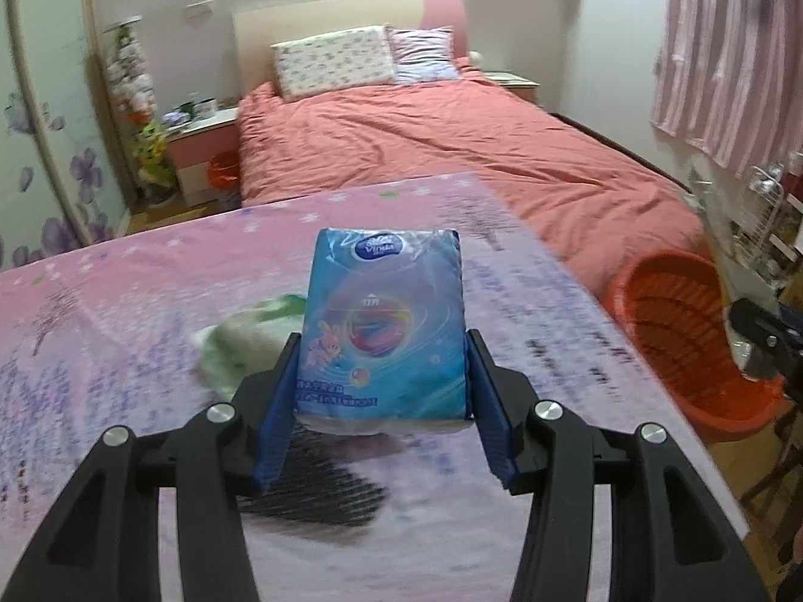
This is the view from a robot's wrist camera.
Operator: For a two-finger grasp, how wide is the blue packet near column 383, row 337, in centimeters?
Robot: 4.8 centimeters
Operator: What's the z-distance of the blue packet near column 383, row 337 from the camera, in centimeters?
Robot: 10.5 centimeters
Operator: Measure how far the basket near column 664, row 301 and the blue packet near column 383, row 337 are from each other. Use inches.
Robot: 20.0 inches
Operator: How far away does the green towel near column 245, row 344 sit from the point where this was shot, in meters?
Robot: 0.250 meters
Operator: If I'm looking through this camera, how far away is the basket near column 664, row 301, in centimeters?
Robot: 41.9 centimeters
